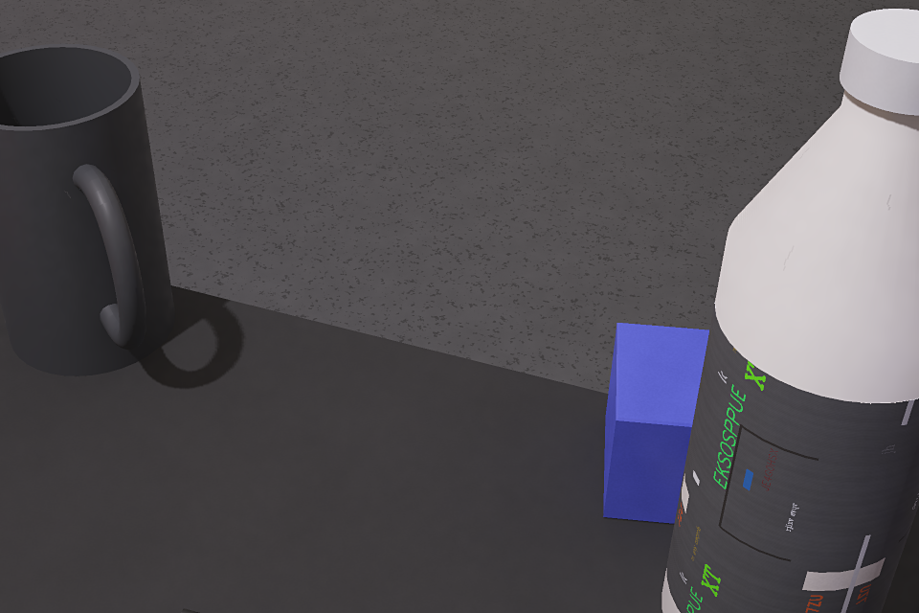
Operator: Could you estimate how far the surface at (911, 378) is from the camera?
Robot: 315 millimetres or so.
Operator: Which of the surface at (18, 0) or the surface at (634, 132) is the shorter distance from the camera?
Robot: the surface at (634, 132)
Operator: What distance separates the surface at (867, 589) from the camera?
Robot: About 369 millimetres from the camera.
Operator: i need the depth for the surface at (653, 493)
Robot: 445 millimetres or so.
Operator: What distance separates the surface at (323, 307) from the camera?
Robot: It's 1726 millimetres away.
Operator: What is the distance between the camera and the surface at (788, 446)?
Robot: The surface at (788, 446) sits about 335 millimetres away.
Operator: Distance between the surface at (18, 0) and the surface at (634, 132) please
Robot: About 1275 millimetres apart.
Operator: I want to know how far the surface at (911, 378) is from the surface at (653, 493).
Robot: It's about 146 millimetres.
